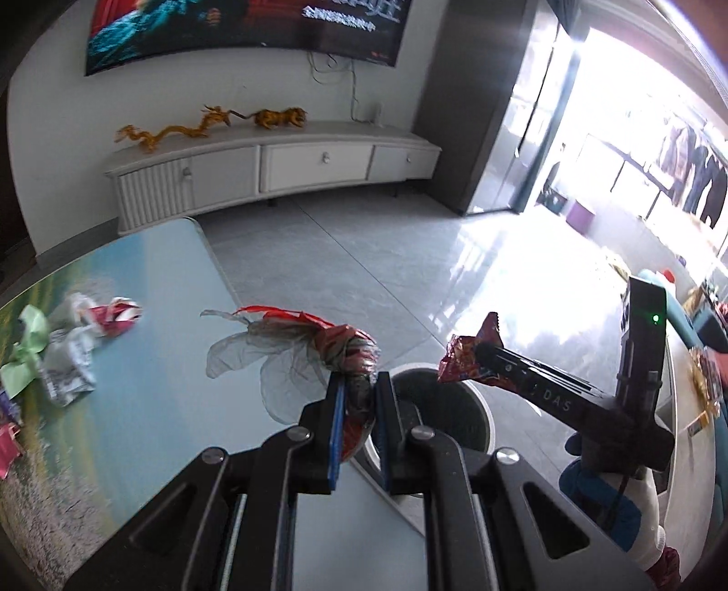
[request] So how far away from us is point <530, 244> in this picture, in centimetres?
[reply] 177.1 centimetres
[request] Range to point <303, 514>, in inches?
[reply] 5.9 inches
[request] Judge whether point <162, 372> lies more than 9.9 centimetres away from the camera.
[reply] Yep
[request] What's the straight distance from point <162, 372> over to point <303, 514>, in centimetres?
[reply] 16.4 centimetres
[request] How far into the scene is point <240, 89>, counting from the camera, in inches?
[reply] 34.9 inches
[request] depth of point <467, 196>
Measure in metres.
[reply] 1.609 metres
